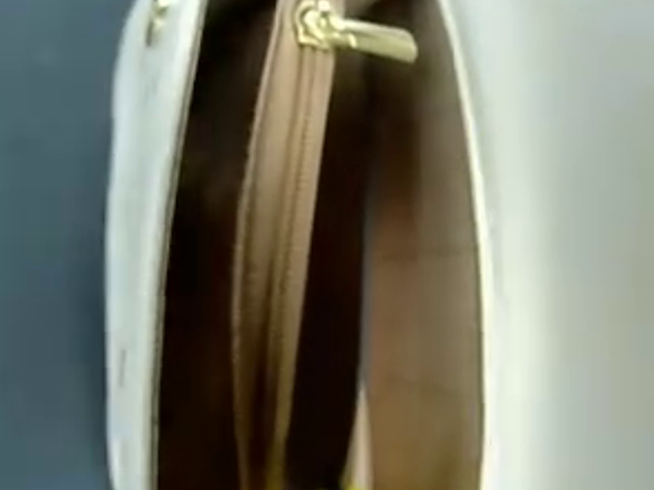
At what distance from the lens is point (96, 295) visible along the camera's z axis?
0.161 m

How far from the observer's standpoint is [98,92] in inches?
6.75

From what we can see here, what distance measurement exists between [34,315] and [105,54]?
11.0cm

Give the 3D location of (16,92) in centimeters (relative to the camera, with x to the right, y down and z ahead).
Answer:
(-12.6, -6.8, 15.8)

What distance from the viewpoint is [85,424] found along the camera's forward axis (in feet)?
0.497

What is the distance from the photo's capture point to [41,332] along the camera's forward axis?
151 mm

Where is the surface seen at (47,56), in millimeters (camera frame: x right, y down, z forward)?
(-117, -84, 165)

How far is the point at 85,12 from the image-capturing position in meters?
0.173

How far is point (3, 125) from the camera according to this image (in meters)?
0.155

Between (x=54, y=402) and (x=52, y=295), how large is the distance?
1.58 inches

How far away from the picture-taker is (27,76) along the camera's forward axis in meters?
0.160

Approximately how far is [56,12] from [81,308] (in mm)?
133

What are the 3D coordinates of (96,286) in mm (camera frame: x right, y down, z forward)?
(-86, 13, 162)

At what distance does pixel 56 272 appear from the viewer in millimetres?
156

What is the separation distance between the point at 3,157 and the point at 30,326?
0.223 feet

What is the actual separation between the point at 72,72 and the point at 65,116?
0.021 metres

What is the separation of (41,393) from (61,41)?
0.145m

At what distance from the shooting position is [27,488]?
0.137 m
